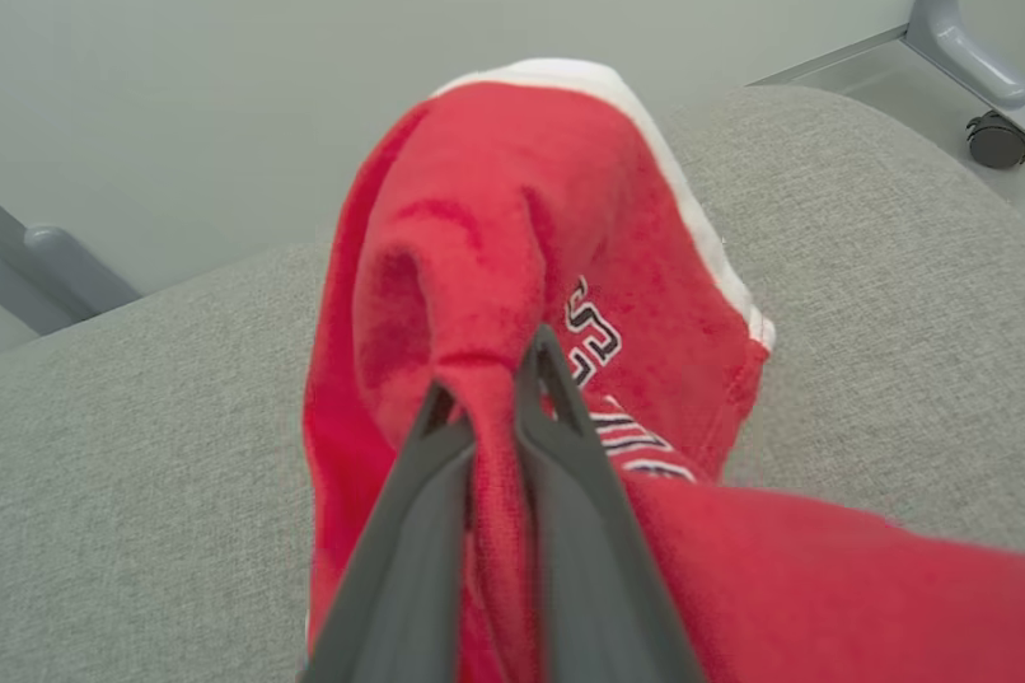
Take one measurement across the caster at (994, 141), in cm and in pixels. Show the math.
True size ≈ 7.7 cm
Opposite edges: (967, 125), (1024, 160)
Size in pixels = sqrt((1024 - 967)^2 + (160 - 125)^2) = 67 px
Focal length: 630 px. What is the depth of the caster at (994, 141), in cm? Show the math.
Distance = focal length * true size / size in pixels = 630 * 7.7 / 67 = 72.4 cm
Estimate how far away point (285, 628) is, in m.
0.191
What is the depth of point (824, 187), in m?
0.268
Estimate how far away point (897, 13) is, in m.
0.689
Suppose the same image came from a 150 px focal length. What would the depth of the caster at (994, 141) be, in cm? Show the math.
Distance = focal length * true size / size in pixels = 150 * 7.7 / 67 = 17.2 cm
